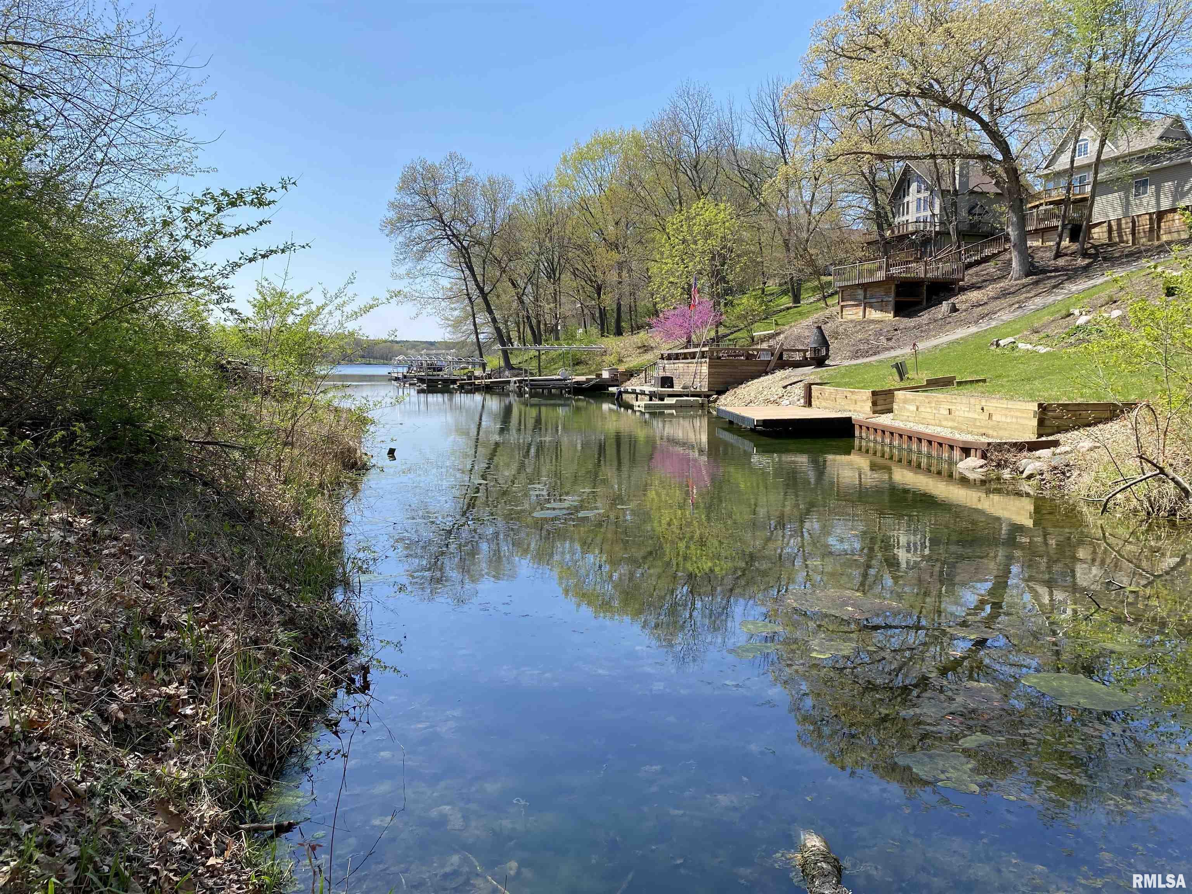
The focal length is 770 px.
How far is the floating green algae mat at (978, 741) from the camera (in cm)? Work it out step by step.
Endpoints: (960, 746), (991, 736)
True size ~ 22.0 cm
Apparent size = sqrt((991 - 960)**2 + (746 - 736)**2) = 33 px
Depth = focal length * true size / apparent size = 770 * 22.0 / 33 = 513.3 cm
